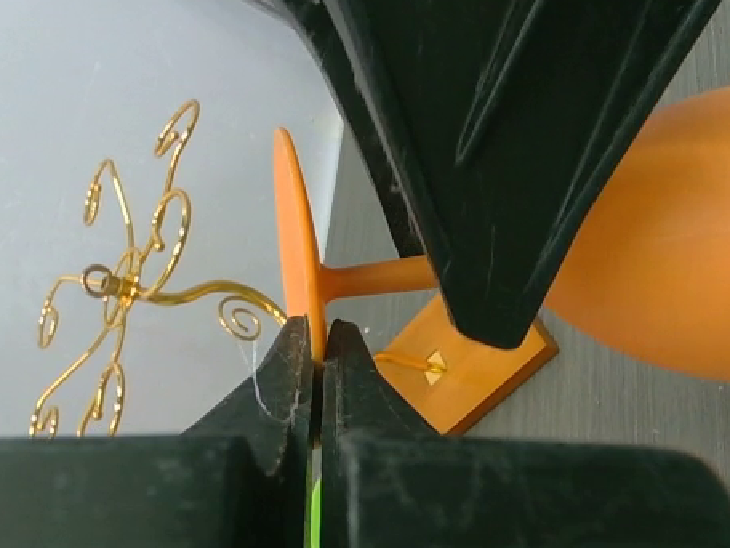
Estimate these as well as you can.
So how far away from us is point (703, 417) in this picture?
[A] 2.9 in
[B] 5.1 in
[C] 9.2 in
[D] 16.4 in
[D]

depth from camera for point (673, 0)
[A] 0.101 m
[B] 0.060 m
[A]

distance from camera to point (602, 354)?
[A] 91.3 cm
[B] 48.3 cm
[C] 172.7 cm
[B]

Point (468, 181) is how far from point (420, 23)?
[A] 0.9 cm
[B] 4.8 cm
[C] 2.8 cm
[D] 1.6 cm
[C]

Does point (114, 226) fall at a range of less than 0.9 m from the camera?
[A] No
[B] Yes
[B]

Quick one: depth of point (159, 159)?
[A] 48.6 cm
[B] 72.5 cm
[B]

